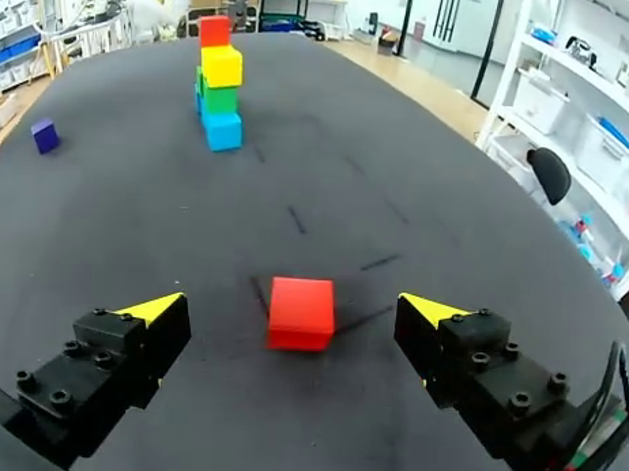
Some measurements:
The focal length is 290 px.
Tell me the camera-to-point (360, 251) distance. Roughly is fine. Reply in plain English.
8 inches.

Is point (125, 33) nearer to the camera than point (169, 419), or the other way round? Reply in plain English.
It's point (169, 419).

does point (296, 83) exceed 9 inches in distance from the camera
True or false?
true

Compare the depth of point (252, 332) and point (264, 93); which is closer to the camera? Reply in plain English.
The nearer one is point (252, 332).

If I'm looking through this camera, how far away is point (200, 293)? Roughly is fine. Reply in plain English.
6 inches from the camera.

